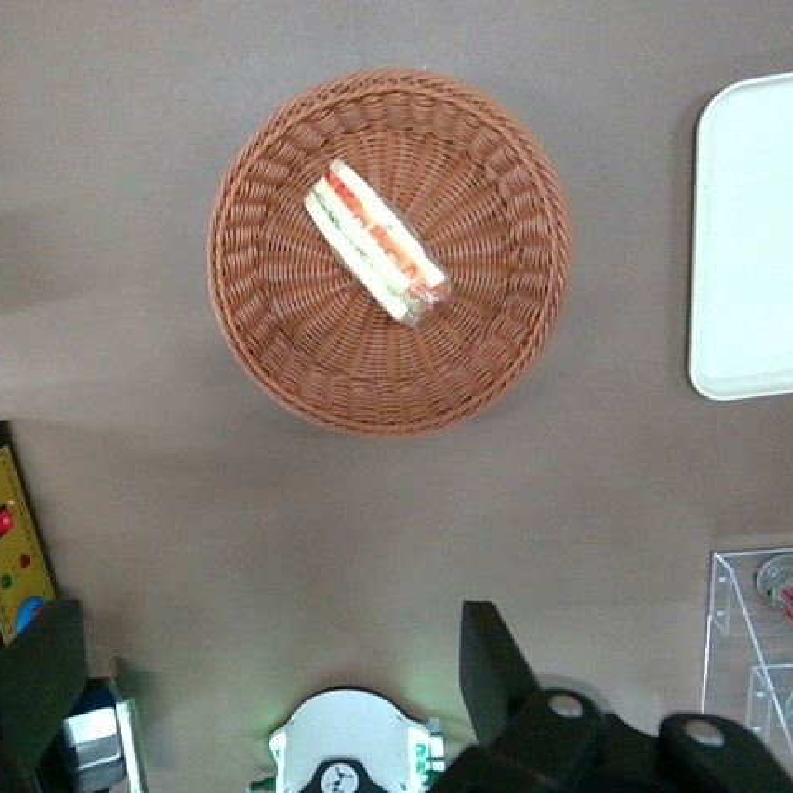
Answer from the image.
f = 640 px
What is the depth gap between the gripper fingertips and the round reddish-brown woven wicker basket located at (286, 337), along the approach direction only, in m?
0.437m forward.
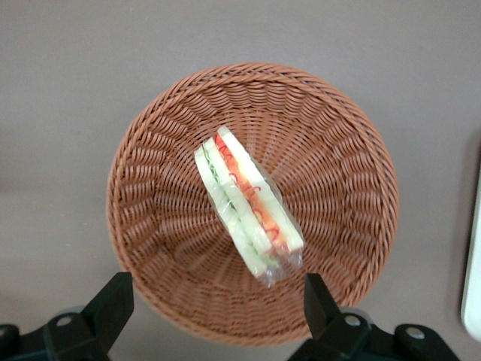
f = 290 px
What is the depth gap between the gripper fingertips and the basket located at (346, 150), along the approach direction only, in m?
0.152m forward.
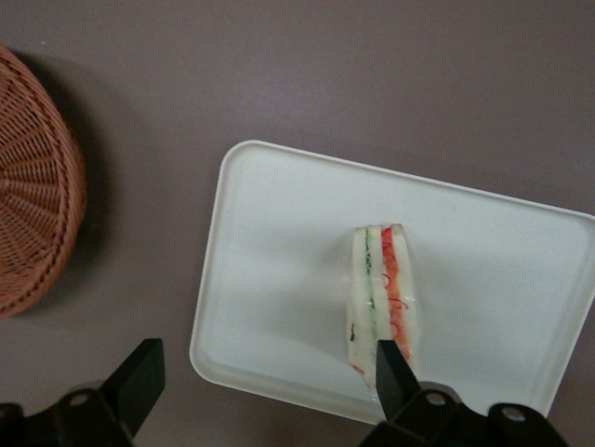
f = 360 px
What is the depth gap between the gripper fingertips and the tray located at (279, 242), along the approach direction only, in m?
0.214m forward.
